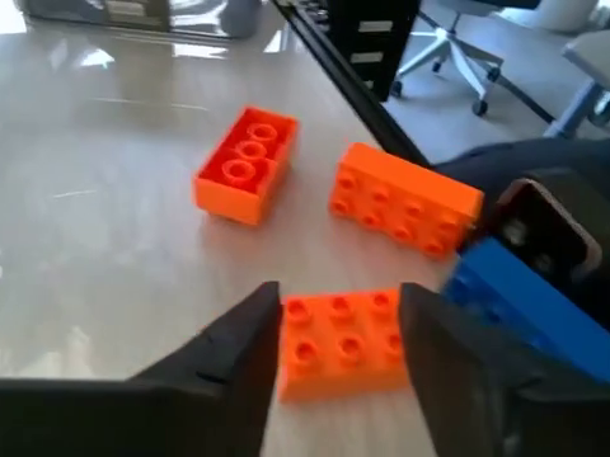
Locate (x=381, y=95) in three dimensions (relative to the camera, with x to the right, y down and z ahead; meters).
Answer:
(0.114, -0.198, 0.618)

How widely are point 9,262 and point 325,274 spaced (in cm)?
13.2

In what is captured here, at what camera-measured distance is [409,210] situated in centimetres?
18.5

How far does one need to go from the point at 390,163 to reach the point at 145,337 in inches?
5.04

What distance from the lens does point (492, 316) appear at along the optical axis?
156mm

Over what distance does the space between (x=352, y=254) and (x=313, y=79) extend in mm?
155

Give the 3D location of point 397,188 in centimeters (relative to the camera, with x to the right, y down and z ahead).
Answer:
(4.0, -1.8, 18.3)

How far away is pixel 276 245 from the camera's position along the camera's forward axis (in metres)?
0.190

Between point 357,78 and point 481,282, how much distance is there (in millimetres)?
198

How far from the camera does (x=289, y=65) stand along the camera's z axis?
300mm

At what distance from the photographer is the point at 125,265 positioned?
0.170 metres

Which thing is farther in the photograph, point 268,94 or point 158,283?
point 268,94

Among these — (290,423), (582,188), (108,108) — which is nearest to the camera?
(290,423)

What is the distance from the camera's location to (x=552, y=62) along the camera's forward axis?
98.09 inches

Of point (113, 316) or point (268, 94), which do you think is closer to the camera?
point (113, 316)

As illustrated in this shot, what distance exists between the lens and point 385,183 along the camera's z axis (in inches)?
7.22

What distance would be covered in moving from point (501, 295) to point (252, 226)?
0.356 feet

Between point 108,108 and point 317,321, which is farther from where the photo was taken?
point 108,108

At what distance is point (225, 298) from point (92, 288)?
5.3 cm

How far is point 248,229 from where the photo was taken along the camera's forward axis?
194 mm

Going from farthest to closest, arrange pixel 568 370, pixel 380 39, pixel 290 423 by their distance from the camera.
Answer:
pixel 380 39 → pixel 290 423 → pixel 568 370

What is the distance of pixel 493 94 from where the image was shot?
211.4 centimetres

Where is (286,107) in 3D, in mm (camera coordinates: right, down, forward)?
(-12, -78, 264)
